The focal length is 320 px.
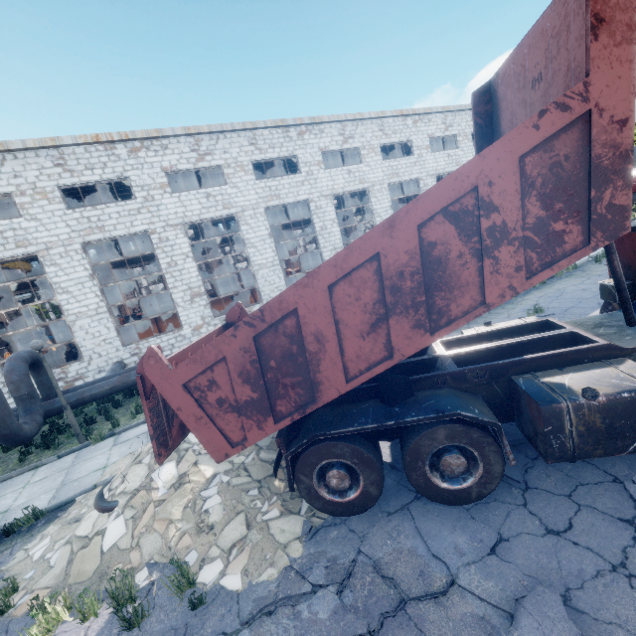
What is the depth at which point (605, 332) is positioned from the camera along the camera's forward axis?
15.5 feet

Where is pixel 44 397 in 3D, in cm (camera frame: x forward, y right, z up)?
(1166, -1004, -293)

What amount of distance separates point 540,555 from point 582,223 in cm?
360

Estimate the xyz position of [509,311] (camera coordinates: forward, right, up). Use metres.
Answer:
(11.41, 6.87, 0.23)

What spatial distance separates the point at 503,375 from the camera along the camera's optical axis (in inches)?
175

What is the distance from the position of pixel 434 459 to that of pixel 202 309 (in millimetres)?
15015

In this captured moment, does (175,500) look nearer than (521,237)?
No

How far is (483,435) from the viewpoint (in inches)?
159

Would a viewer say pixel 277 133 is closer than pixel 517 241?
No

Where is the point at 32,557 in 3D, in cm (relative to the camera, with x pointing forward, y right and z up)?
(551, -495, -416)

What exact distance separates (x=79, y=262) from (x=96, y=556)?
13.7m

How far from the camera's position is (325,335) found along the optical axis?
380cm

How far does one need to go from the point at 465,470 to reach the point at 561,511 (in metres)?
1.17

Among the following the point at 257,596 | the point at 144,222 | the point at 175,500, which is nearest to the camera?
the point at 257,596

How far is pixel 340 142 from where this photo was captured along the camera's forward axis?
19828mm

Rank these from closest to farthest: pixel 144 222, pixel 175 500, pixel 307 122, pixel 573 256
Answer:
pixel 573 256
pixel 175 500
pixel 144 222
pixel 307 122

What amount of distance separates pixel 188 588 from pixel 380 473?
2.92 m

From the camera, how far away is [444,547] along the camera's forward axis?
12.6 feet

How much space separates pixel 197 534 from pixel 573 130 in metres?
6.82

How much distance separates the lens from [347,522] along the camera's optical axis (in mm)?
4602

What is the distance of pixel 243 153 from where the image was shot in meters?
17.4

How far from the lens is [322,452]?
4.41 m

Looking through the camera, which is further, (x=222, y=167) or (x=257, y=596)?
(x=222, y=167)
